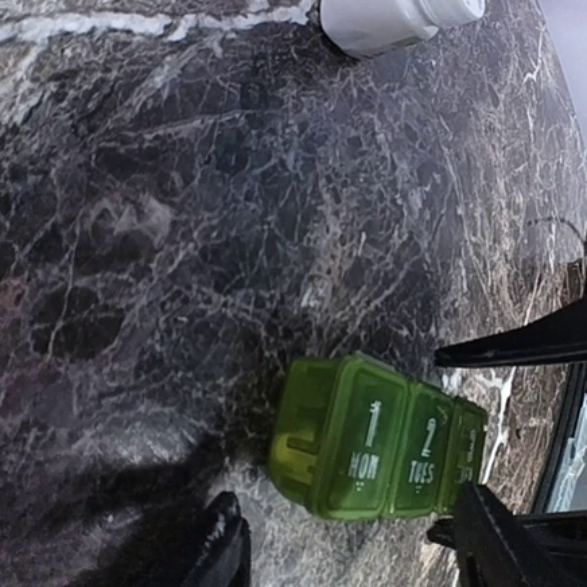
fingertips to the translucent green plastic pill organiser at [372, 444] along approach axis	2 centimeters
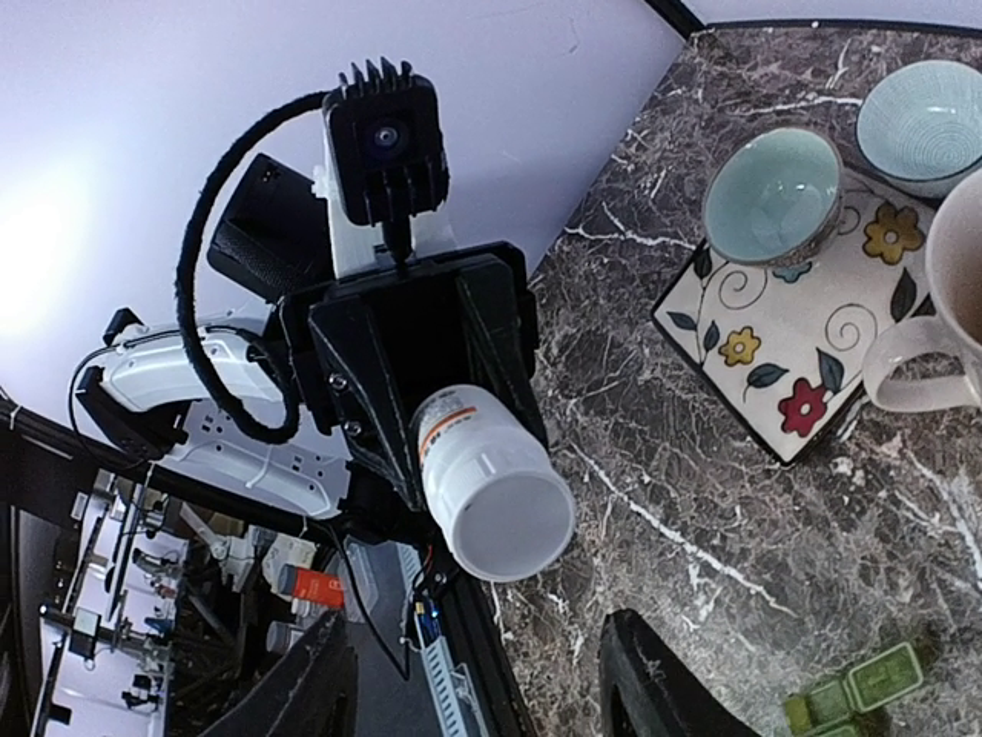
fingertips to the flowered rectangular plate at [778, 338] along approach axis	26 centimeters
